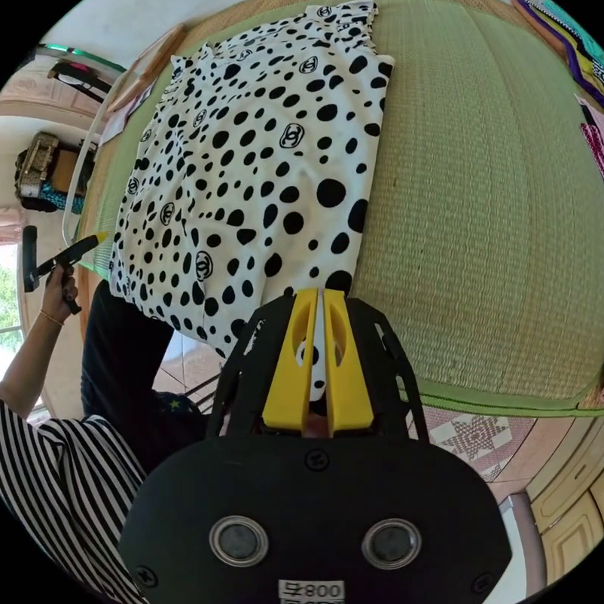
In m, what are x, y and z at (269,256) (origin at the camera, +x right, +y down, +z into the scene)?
(-0.029, -0.041, 0.185)

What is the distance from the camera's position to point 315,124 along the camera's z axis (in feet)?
0.562

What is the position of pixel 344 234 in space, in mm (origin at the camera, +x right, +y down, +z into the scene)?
(34, -55, 164)

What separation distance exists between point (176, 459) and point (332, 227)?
179 mm

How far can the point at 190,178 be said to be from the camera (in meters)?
0.234

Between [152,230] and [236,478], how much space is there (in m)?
0.351

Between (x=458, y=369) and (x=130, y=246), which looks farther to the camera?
(x=130, y=246)

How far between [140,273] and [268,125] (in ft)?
0.951

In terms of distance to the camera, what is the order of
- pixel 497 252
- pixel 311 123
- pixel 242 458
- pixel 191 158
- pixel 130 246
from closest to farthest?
1. pixel 242 458
2. pixel 497 252
3. pixel 311 123
4. pixel 191 158
5. pixel 130 246

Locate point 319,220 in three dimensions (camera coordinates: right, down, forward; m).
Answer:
(0.015, -0.073, 0.179)

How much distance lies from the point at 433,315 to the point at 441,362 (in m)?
0.040

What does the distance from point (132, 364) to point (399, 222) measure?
0.506 meters

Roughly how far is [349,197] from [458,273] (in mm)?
109

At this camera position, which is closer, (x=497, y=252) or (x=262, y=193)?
(x=497, y=252)

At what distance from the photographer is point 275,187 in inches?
7.48

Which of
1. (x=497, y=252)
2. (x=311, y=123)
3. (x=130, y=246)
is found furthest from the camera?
(x=130, y=246)

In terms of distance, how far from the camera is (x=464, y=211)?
5.17 inches

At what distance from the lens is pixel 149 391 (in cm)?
34.2

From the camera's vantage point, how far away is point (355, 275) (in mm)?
170

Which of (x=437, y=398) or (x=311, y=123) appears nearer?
(x=437, y=398)

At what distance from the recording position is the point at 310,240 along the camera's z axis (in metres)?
0.183

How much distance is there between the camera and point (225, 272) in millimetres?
214

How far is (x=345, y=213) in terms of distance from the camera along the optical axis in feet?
0.540
